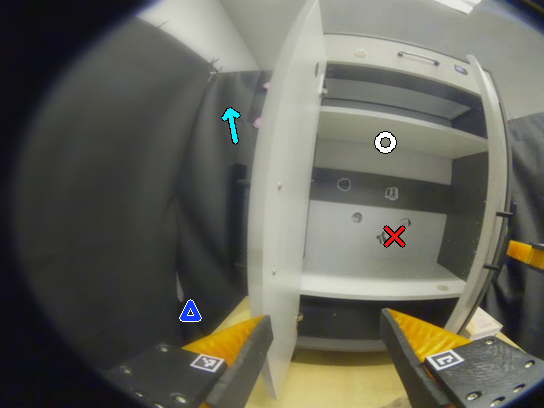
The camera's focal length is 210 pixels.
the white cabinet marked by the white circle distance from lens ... 568 mm
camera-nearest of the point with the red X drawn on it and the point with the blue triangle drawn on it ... the point with the red X drawn on it
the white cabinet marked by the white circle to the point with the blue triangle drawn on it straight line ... 1273 mm
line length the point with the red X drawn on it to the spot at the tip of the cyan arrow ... 973 mm
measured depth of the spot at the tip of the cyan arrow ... 940 mm
